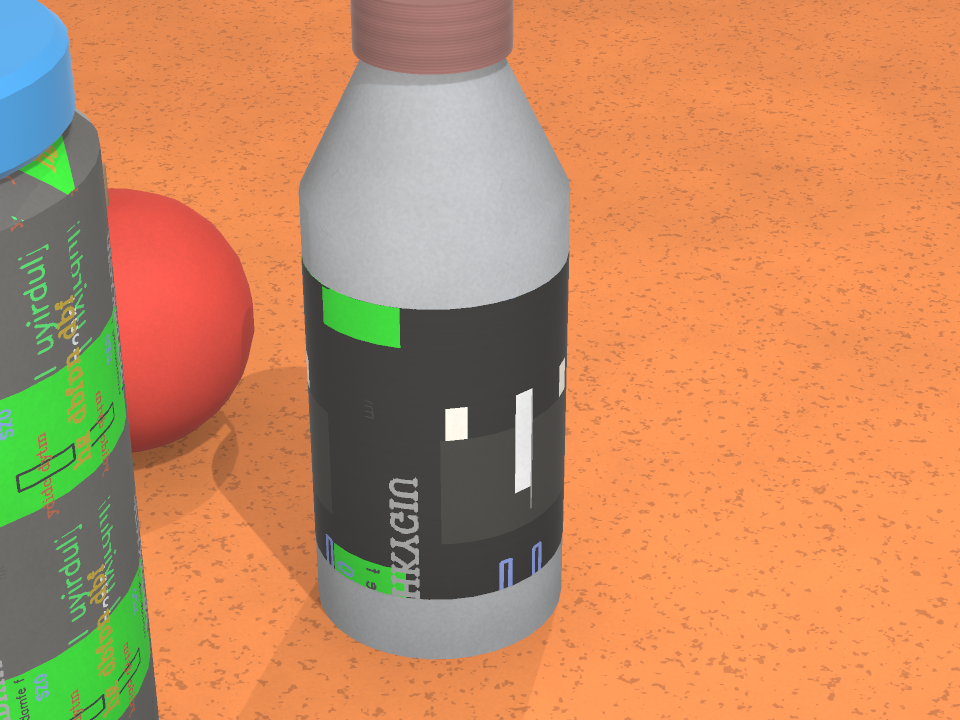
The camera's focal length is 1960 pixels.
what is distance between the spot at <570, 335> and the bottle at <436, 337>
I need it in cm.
16.2 cm
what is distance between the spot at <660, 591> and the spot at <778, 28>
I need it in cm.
36.7 cm
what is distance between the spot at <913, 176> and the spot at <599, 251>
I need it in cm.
11.5 cm
